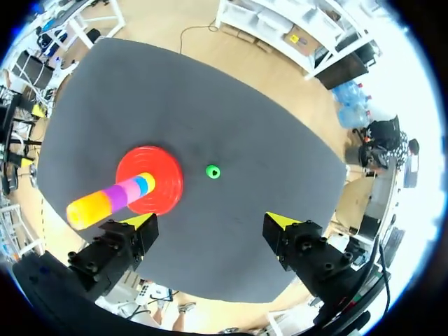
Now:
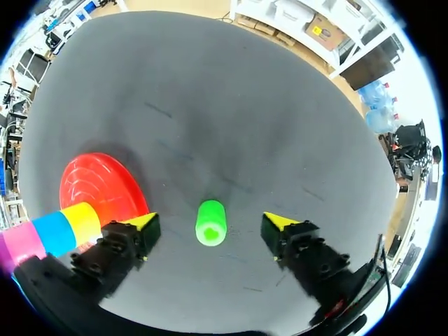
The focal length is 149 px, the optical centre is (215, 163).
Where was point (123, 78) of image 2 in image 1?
[161, 104]
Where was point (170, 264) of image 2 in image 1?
[192, 204]
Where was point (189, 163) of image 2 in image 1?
[202, 149]
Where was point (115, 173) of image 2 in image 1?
[167, 155]
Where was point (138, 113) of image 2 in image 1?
[175, 126]
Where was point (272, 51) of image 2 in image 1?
[242, 90]
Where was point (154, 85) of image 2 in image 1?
[182, 112]
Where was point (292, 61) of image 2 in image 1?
[253, 95]
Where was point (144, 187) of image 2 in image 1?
[180, 162]
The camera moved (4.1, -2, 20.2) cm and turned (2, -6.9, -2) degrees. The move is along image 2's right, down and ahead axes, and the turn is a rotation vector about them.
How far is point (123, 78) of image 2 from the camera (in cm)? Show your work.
Match in image 1: (161, 104)
Lens distortion: too large to triangulate
Depth ≈ 15.3 cm
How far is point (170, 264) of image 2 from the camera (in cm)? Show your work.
Match in image 1: (192, 204)
Lens distortion: too large to triangulate
Depth ≈ 15.3 cm
